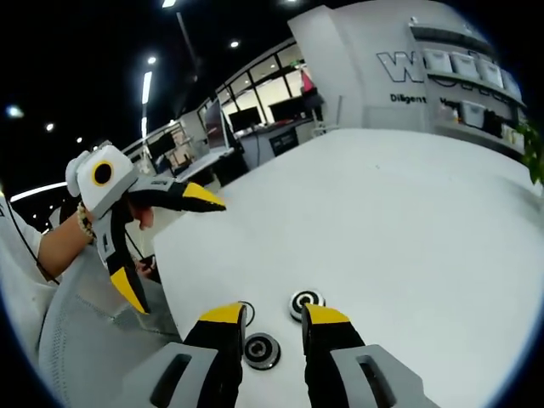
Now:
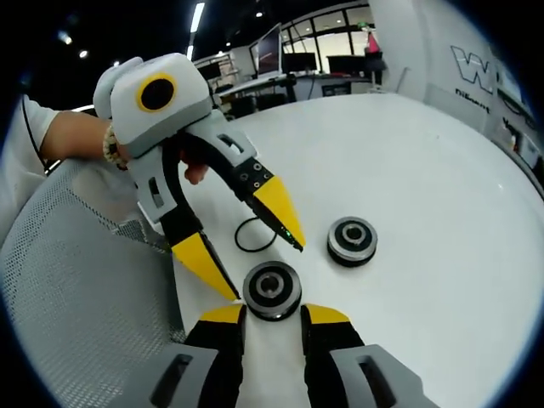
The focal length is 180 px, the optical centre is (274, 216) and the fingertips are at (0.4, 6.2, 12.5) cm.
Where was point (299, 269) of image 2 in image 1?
[275, 332]
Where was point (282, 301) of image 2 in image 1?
[268, 356]
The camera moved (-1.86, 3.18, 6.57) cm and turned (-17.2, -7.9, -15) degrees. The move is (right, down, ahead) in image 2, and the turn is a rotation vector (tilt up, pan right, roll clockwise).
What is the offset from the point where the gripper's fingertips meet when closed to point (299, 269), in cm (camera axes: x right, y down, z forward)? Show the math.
Match in image 1: (275, 332)
Lens distortion: too large to triangulate
Estimated depth ≈ 14.3 cm
Right of the camera ≈ 2.1 cm
Down from the camera ≈ 4.4 cm
Offset = (right, down, depth) - fingertips = (2.1, 4.4, 14.3) - (0.4, 6.2, 12.5) = (1.7, -1.8, 1.8) cm
Would closing now pinch that exact spot? no
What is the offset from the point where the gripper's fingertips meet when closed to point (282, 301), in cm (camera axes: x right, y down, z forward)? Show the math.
Match in image 1: (268, 356)
Lens distortion: too large to triangulate
Estimated depth ≈ 10.9 cm
Right of the camera ≈ 0.6 cm
Down from the camera ≈ 5.6 cm
Offset = (right, down, depth) - fingertips = (0.6, 5.6, 10.9) - (0.4, 6.2, 12.5) = (0.2, -0.6, -1.6) cm
Would closing now pinch that exact spot? yes
